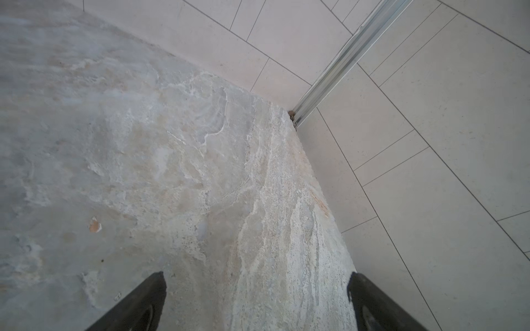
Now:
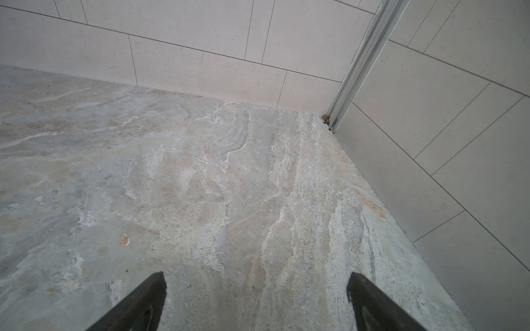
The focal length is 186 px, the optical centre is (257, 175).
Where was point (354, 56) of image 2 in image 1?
[328, 65]
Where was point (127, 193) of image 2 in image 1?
[90, 166]
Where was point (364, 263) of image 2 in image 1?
[312, 252]
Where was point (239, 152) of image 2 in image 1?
[217, 136]
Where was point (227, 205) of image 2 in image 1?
[206, 193]
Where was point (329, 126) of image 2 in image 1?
[293, 122]
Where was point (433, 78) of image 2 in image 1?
[381, 112]
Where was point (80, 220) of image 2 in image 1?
[28, 197]
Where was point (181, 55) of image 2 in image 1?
out of view
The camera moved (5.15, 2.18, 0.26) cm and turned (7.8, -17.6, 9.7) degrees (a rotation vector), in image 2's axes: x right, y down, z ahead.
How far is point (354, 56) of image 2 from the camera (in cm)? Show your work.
Same point in image 1: (328, 65)
Lens distortion: small, but non-square pixels can throw off triangulation
Depth by eye ~ 42.3 cm
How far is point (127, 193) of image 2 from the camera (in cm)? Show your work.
Same point in image 1: (90, 166)
Lens distortion: small
With the camera's turn undone = (90, 166) rotated by (-7.8, 17.6, -9.7) degrees = (174, 210)
Disparity in x = 174 - 127 = 47 px
Pixels from centre = 174 - 257 = -83 px
Depth = (focal length * move right - pixels from centre * move ahead) / disparity = (186 * 5.15 - (-83) * 0.26) / 47 = (957.9 - (-21.58)) / 47 = 979.48 / 47 = 20.8 cm
